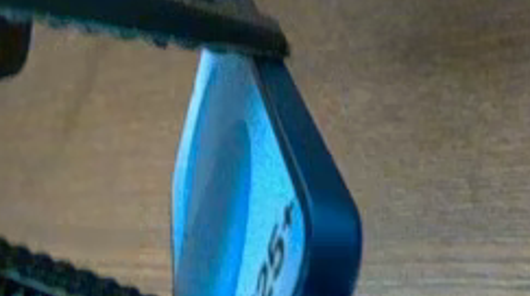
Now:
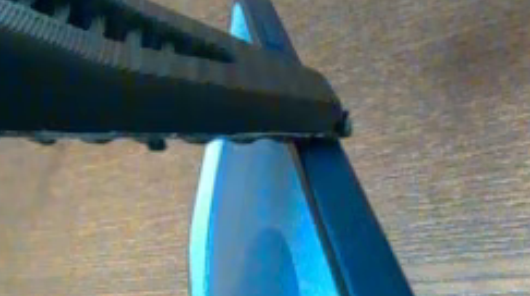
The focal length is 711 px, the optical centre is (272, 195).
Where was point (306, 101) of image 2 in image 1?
moved
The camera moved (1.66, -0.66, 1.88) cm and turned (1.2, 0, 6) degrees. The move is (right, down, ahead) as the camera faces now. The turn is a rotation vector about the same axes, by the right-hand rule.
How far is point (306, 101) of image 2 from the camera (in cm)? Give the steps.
In image 1: it moved, so can't triangulate
Depth by eye ≈ 9.5 cm
